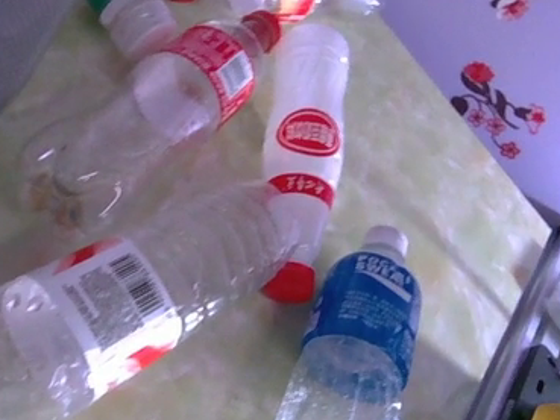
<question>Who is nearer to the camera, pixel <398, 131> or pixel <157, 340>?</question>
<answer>pixel <157, 340></answer>
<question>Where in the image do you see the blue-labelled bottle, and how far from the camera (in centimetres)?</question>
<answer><343, 376>, 33.3 cm</answer>
